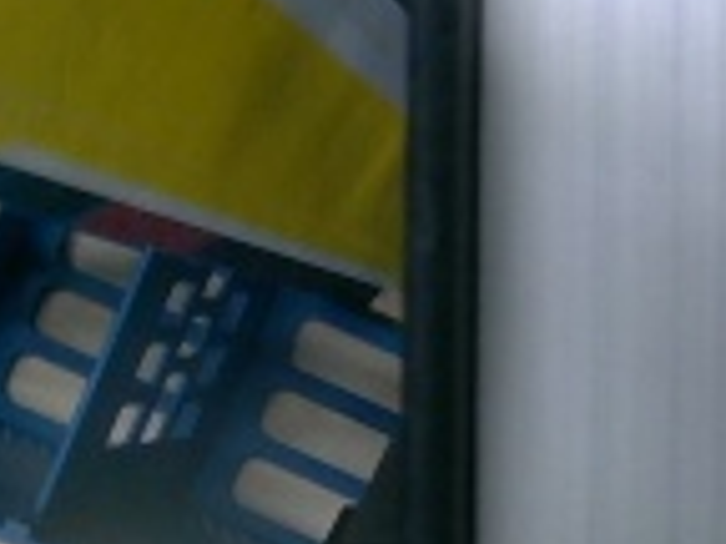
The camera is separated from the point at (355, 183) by 10.1 in.
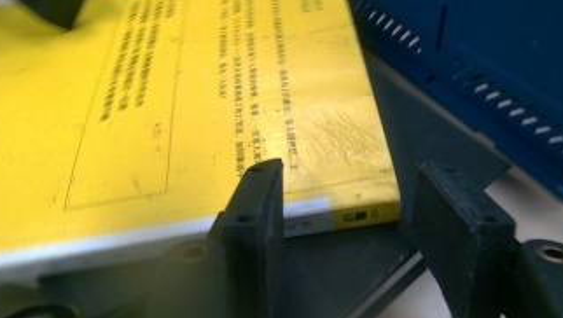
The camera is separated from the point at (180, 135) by 5.3 in.
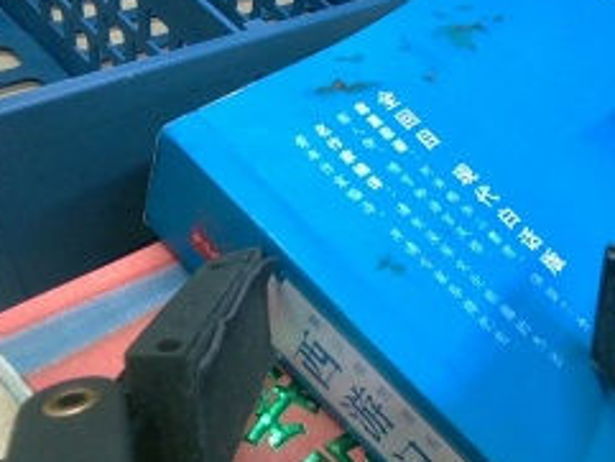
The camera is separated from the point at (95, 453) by 2.2 in.
